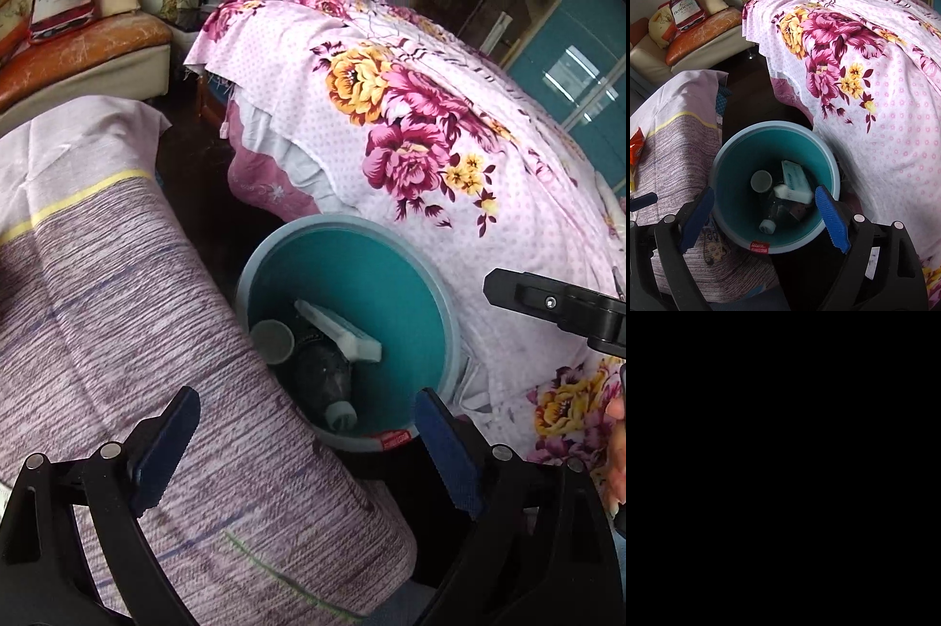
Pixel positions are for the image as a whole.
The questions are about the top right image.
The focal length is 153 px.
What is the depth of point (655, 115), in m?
0.336
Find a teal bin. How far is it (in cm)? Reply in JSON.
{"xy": [717, 176], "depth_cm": 28.4}
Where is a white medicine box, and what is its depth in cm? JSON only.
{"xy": [795, 184], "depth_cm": 31.2}
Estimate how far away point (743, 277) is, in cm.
19.1
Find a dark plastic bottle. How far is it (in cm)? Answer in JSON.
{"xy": [777, 209], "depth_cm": 31.8}
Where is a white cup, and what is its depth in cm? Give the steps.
Location: (761, 181)
Endpoints: (757, 170), (765, 192)
Size in the image = √((765 − 757)² + (192 − 170)²) = 23 px
Physical size ≈ 6.0 cm
Depth = focal length × physical size / size in the image = 153 × 6.0 / 23 = 39.9 cm
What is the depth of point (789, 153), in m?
0.359
